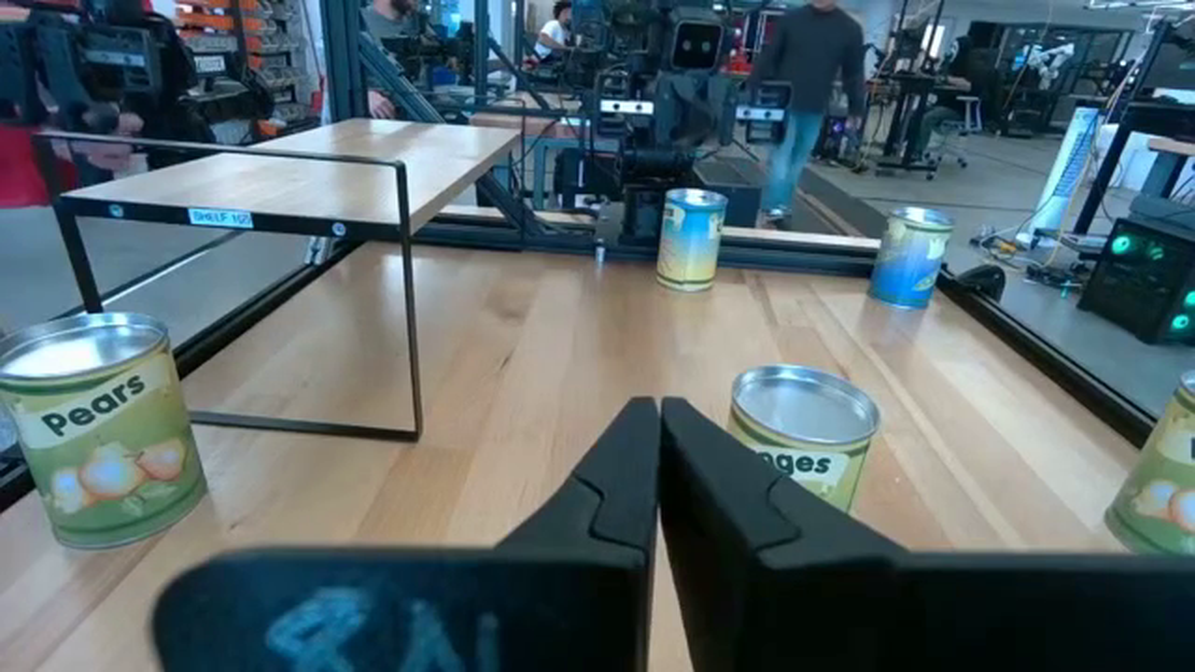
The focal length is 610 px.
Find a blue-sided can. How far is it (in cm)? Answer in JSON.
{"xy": [915, 241], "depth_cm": 64.3}
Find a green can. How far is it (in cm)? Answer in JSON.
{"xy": [1151, 512], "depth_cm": 33.8}
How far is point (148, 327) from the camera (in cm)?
30.7
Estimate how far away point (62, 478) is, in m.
0.279
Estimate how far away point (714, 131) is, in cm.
52.2
